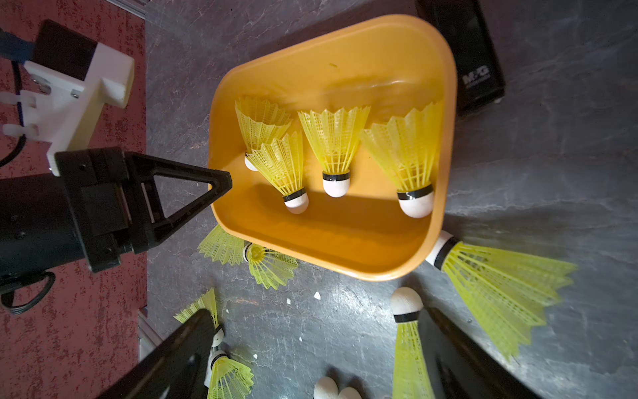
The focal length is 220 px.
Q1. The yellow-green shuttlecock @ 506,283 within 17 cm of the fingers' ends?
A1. Yes

